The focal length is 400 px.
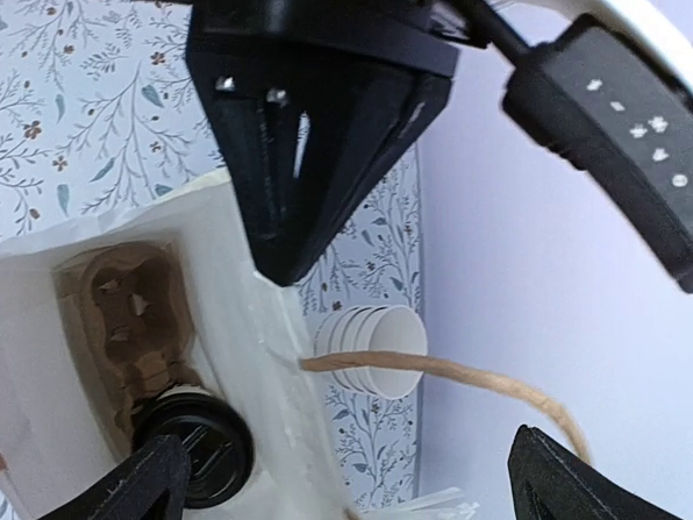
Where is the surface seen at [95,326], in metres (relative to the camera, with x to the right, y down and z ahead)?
(-0.211, 0.056, 0.285)

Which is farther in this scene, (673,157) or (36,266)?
(36,266)

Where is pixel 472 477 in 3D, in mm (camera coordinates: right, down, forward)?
(205, 352, 555)

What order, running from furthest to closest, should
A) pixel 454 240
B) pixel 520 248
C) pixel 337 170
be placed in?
pixel 454 240 > pixel 520 248 > pixel 337 170

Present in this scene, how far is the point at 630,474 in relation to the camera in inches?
15.00

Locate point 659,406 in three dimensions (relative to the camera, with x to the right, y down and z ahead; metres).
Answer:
(0.401, 0.187, 0.373)

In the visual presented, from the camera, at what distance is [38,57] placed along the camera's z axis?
279 millimetres

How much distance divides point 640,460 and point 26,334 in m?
0.707

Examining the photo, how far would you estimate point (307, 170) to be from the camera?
9.4 cm

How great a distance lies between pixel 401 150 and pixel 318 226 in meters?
0.032

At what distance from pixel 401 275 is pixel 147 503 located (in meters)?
0.560

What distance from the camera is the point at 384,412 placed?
0.561 m

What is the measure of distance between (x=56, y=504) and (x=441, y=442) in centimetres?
56.4

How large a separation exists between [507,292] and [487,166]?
20.4cm

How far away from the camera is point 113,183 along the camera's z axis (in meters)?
0.337

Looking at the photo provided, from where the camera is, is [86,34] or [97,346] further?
[86,34]

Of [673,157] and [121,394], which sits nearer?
[673,157]

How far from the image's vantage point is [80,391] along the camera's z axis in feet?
0.969

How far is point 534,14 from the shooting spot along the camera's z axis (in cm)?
54.0

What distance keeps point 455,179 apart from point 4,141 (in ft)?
2.079

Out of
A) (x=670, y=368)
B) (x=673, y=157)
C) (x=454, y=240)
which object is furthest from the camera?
(x=454, y=240)

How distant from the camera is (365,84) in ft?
0.241

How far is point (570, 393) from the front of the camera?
0.468 metres
